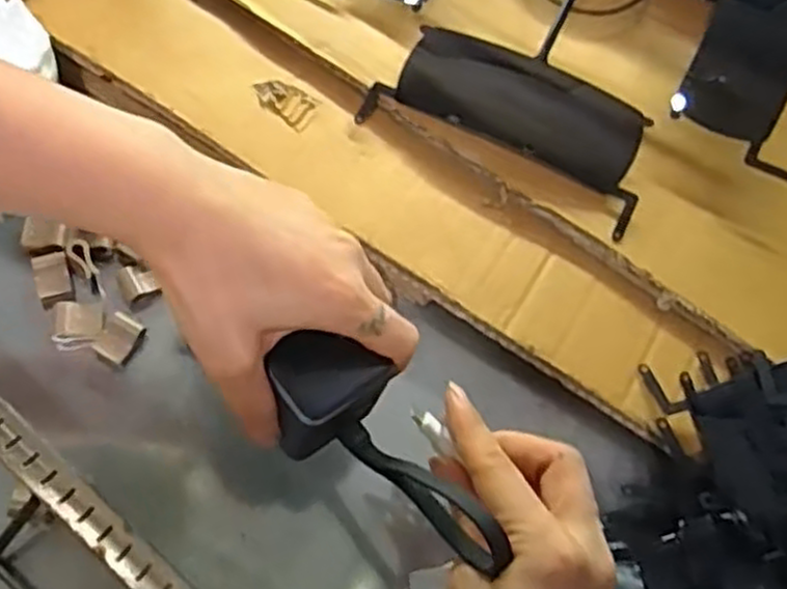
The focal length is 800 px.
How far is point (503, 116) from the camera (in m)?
0.493
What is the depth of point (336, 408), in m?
0.324
